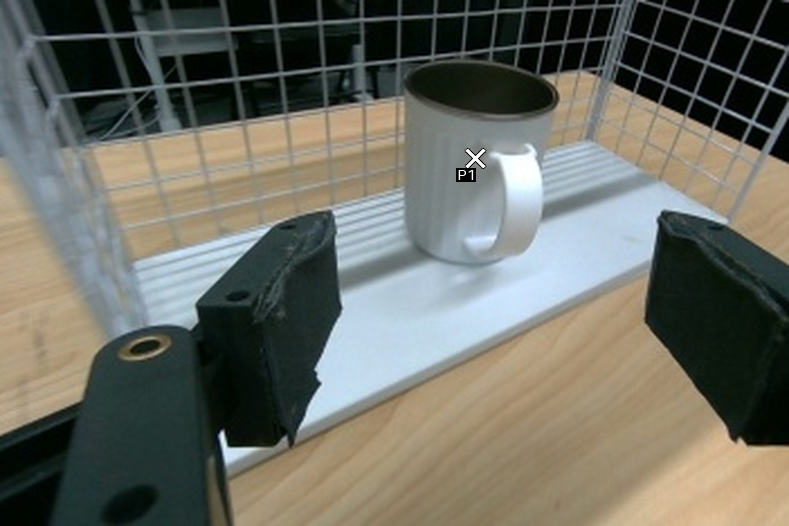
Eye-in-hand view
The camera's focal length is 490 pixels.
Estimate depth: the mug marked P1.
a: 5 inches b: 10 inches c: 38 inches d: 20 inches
b
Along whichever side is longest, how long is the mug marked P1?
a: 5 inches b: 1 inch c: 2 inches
a
